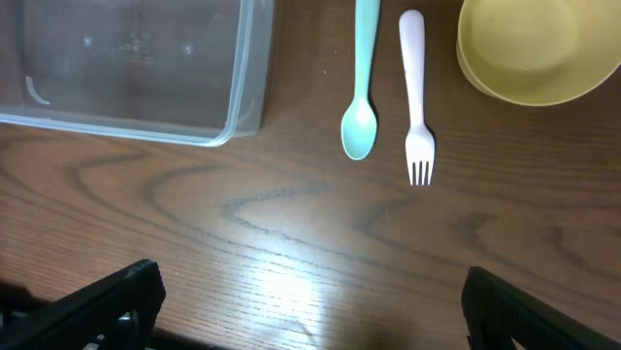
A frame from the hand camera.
Query: Figure out if the end effector must move up or down in its own image frame to point at the yellow bowl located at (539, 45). Tell me briefly.
Result: Up in the wrist-cam view.
Query: how much do we shift the wrist sideways to center the fingers on the yellow bowl
Tell me briefly.
Result: 20.0 cm right, approximately.
Query: Is the gripper going to be short of the yellow bowl even after moving 40 cm in the direction it points?
Result: no
